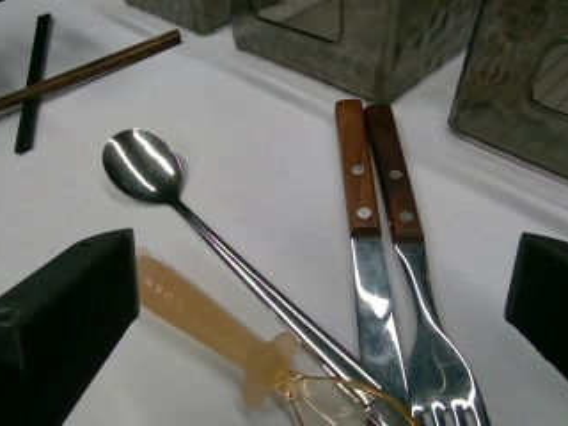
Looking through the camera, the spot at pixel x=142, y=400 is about 5.3 in away.
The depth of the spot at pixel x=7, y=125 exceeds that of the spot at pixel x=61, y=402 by 8.1 in.
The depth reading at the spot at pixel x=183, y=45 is 12.7 in.
